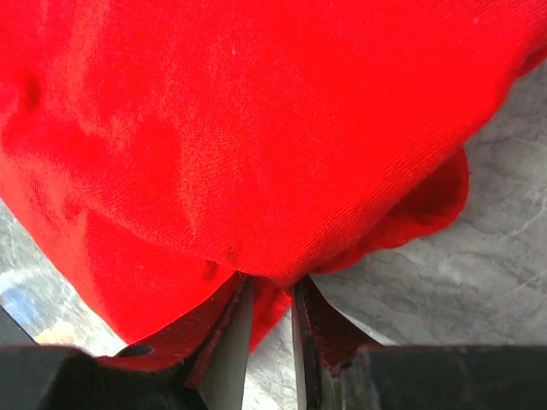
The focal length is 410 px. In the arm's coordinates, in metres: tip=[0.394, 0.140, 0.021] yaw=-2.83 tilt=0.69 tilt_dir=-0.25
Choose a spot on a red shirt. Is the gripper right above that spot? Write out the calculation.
Red shirt: pixel (236, 114)
Spot straight below the gripper: (270, 275)
Offset right in the picture: about -0.005 m
Offset up in the picture: about 0.060 m
Picture right, in the arm's axes = (cos(yaw), sin(yaw)) = (cos(-2.83), sin(-2.83)) = (-0.952, -0.307)
Picture up, in the arm's axes = (-sin(yaw), cos(yaw)) = (0.307, -0.952)
Move = offset right * picture right + offset up * picture up = -0.005 * (-0.952, -0.307) + 0.060 * (0.307, -0.952) = (0.023, -0.056) m
Goal = tip + move = (0.394, 0.140) + (0.023, -0.056) = (0.417, 0.084) m
Distance to move = sqrt(0.023^2 + (-0.056)^2) = 0.061 m
Lined up (within 0.02 m)? 0.061 >= 0.02, so no
